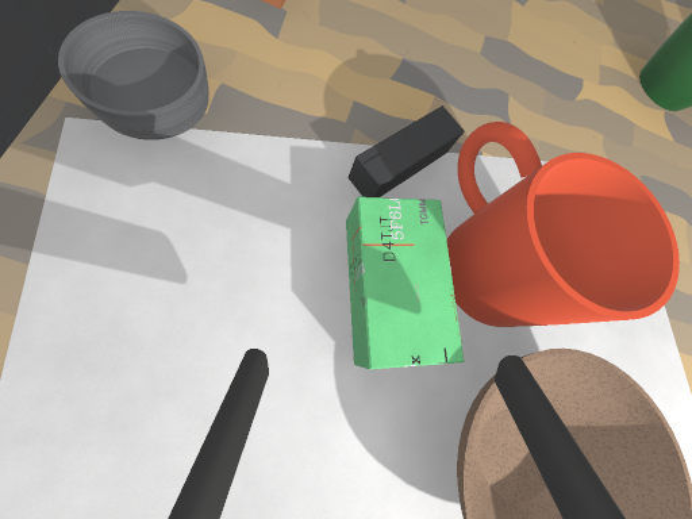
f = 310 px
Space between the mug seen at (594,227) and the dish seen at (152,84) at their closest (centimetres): 15.3 cm
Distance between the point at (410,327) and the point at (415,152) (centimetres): 10.4 cm
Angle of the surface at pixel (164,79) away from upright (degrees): 90°
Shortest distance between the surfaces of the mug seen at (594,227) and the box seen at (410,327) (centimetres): 1.3 cm
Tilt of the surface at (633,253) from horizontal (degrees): 90°
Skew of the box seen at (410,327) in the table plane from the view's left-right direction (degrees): 87°
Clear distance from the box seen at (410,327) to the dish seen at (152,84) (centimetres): 10.7 cm
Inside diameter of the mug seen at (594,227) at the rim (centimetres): 6.9 cm
